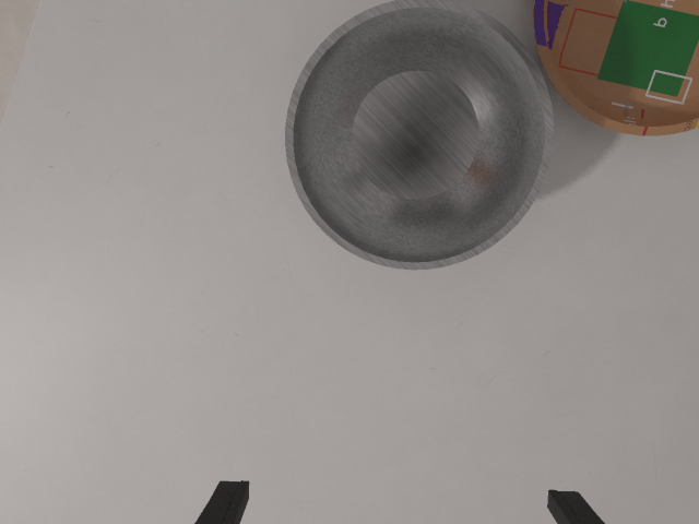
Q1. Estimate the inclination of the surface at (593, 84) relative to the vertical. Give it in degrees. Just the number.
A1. 90

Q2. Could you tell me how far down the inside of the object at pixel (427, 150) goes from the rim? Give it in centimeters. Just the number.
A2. 4

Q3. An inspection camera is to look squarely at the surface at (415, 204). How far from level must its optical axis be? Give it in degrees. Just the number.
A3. 52

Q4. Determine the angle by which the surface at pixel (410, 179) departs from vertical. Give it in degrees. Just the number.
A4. 90

